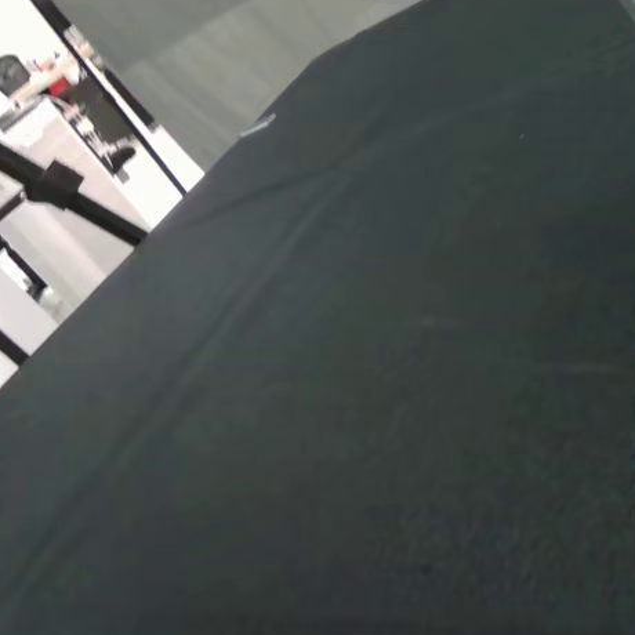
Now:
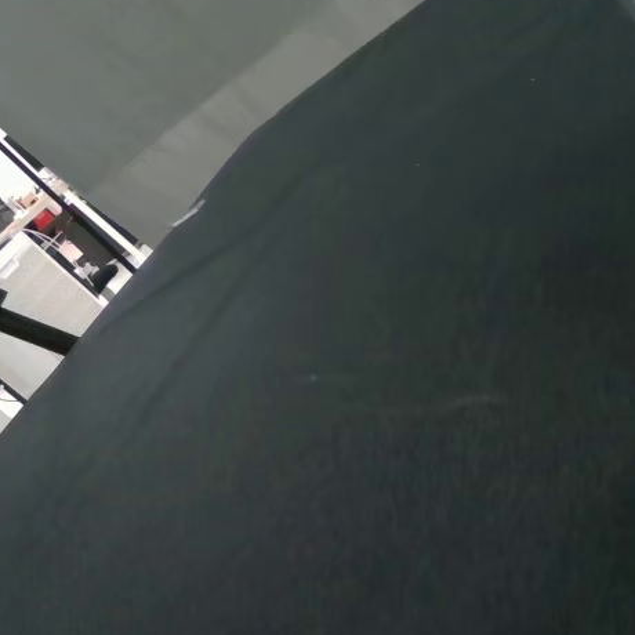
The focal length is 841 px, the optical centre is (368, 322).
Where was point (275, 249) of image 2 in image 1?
[367, 185]
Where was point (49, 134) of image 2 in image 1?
[92, 6]
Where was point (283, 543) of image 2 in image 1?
[412, 458]
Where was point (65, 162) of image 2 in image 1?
[104, 36]
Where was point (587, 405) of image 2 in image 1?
out of view
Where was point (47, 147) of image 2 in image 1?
[88, 18]
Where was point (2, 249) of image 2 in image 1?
[27, 115]
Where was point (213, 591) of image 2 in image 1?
[346, 487]
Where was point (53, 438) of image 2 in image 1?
[141, 327]
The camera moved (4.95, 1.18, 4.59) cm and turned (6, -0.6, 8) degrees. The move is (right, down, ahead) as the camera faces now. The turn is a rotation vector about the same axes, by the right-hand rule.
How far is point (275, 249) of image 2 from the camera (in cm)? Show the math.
Same point in image 1: (367, 185)
Lens distortion: small
With the camera's turn undone = (367, 185) rotated by (-6, 0.6, -8) degrees = (363, 275)
Disparity in x = 363 - 275 = 88 px
Pixels from centre = 363 - 368 = -5 px
Depth = (focal length * move right - pixels from centre * move ahead) / disparity = (841 * 4.95 - (-5) * 4.59) / 88 = (4162.95 - (-22.95)) / 88 = 4185.9 / 88 = 47.6 cm
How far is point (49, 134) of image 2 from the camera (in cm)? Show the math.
Same point in image 1: (92, 6)
Lens distortion: small
With the camera's turn undone = (92, 6) rotated by (-6, 0.6, -8) degrees = (76, 143)
Disparity in x = 76 - 49 = 27 px
Pixels from centre = 76 - 368 = -292 px
Depth = (focal length * move right - pixels from centre * move ahead) / disparity = (841 * 4.95 - (-292) * 4.59) / 27 = (4162.95 - (-1340.28)) / 27 = 5503.23 / 27 = 203.8 cm
